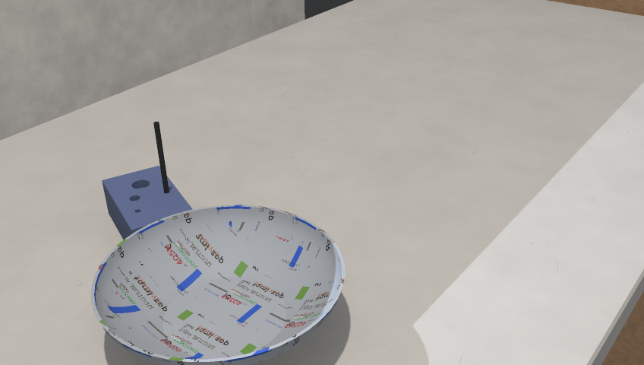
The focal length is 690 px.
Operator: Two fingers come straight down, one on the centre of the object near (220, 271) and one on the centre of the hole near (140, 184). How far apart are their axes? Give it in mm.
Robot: 152
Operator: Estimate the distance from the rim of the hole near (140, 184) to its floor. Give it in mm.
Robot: 7
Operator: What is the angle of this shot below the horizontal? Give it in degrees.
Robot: 30
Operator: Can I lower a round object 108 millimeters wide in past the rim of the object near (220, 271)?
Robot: yes
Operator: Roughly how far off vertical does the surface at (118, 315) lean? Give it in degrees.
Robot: 47
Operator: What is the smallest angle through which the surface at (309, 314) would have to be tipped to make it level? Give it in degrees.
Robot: 37
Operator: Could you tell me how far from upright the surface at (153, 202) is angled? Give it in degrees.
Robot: 90
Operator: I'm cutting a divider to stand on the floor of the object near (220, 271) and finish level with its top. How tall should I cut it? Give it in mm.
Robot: 36
